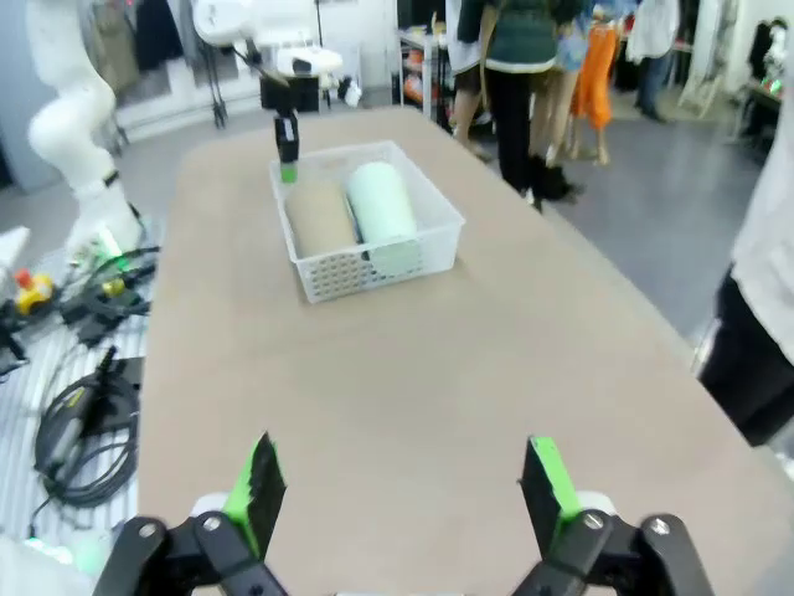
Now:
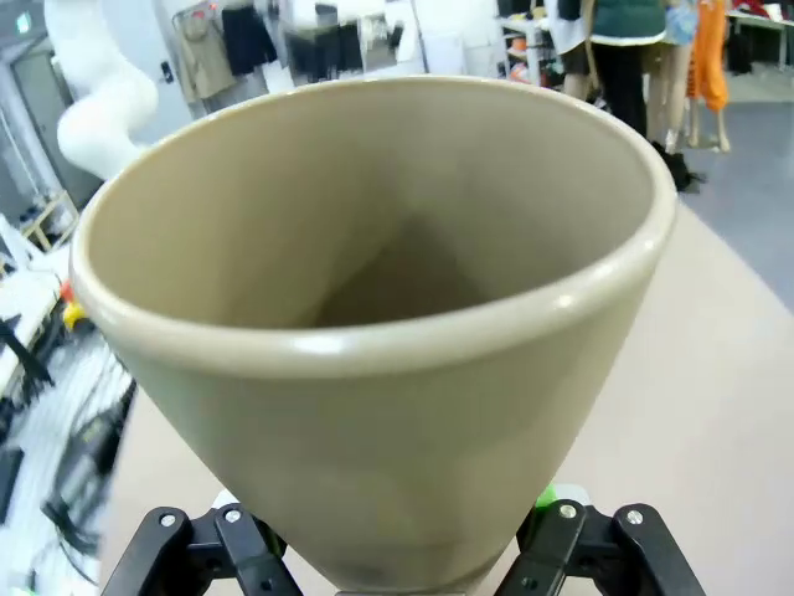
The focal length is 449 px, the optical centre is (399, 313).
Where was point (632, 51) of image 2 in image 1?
[522, 76]
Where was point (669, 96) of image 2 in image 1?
[553, 113]
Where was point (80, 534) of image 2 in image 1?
[68, 490]
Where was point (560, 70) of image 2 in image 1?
[452, 85]
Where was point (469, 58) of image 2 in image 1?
[364, 65]
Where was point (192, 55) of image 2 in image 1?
[104, 48]
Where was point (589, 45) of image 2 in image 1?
[483, 69]
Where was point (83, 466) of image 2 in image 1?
[71, 429]
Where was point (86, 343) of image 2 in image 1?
[41, 326]
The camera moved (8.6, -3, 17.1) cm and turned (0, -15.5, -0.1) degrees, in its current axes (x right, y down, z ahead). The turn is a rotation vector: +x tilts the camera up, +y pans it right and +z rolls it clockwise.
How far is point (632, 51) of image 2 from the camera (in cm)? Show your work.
In image 1: (522, 76)
Lens distortion: too large to triangulate
Depth by eye ≈ 141.3 cm
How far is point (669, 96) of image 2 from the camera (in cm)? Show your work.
In image 1: (553, 113)
Lens distortion: too large to triangulate
Depth by eye ≈ 170.2 cm
